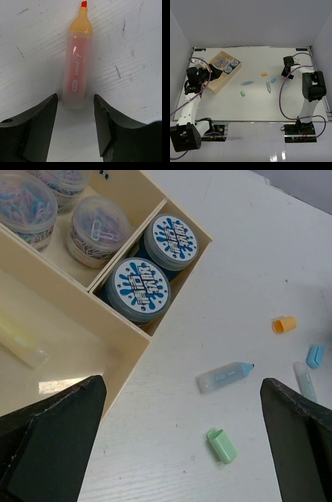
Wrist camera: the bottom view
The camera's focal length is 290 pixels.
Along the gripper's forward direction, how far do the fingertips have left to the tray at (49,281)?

5.5 inches or so.

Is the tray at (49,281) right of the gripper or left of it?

The answer is left.

